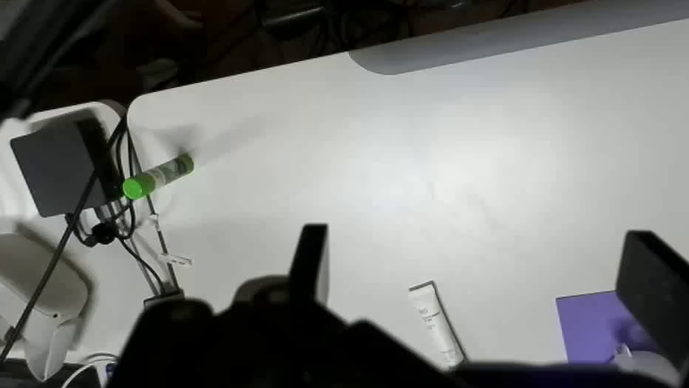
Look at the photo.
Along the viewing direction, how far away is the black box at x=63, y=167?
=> approximately 700 millimeters
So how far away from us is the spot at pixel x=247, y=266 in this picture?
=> approximately 728 millimeters
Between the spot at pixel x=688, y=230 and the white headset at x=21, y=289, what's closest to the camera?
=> the spot at pixel x=688, y=230
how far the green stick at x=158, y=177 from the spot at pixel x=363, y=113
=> approximately 247 millimeters
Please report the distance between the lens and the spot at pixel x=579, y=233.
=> approximately 590 millimeters
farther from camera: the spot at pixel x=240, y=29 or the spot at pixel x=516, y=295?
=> the spot at pixel x=240, y=29
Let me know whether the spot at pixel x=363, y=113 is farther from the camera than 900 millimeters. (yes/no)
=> no
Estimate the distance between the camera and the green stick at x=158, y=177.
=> approximately 639 millimeters
